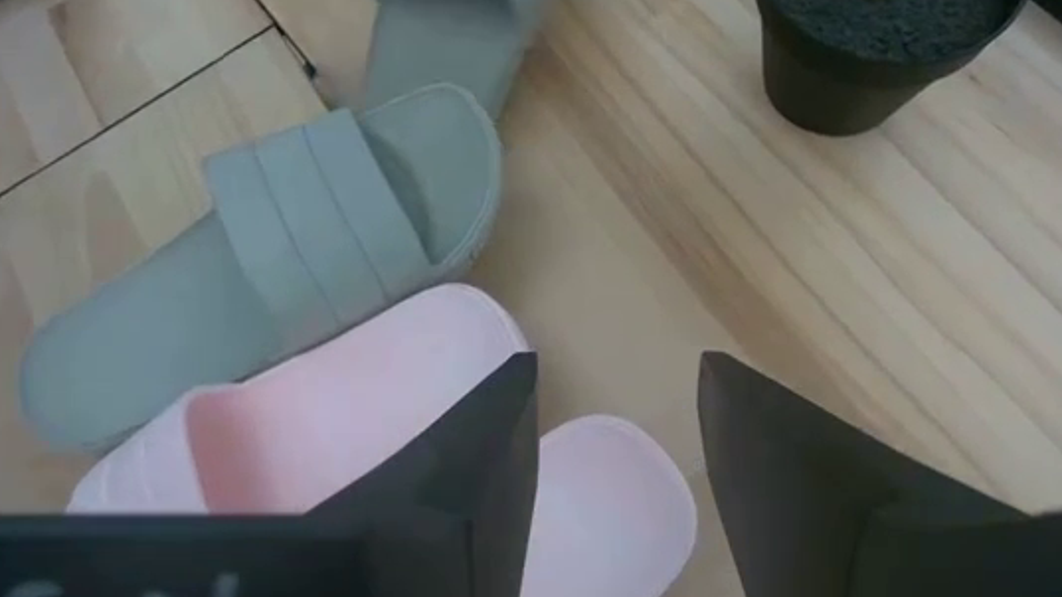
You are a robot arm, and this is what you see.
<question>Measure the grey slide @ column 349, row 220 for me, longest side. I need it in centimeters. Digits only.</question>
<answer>25.5</answer>
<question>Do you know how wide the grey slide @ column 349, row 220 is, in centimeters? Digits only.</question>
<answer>9.8</answer>
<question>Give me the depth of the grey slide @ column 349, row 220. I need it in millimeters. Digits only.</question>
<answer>291</answer>
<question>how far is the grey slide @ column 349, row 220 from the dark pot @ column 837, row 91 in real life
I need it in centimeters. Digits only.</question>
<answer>24.4</answer>
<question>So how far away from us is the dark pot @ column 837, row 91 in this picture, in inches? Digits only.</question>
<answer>12.5</answer>
